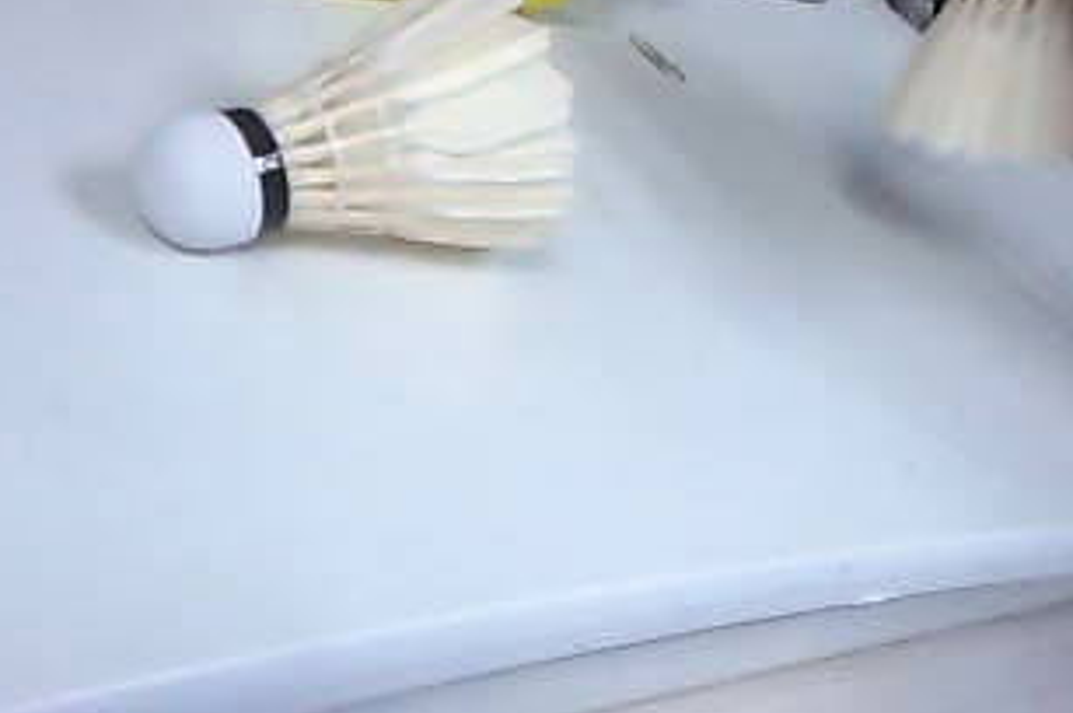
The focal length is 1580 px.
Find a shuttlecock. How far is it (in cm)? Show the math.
Pixel: (424, 134)
Edge pixels: (189, 115), (567, 110)
Size in pixels = sqrt((567 - 189)^2 + (115 - 110)^2) = 378 px
True size: about 7.7 cm
Distance from the camera = focal length * true size / size in pixels = 1580 * 7.7 / 378 = 32.2 cm
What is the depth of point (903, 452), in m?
0.387
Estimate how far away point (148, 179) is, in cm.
31.3
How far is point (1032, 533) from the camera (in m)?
0.384
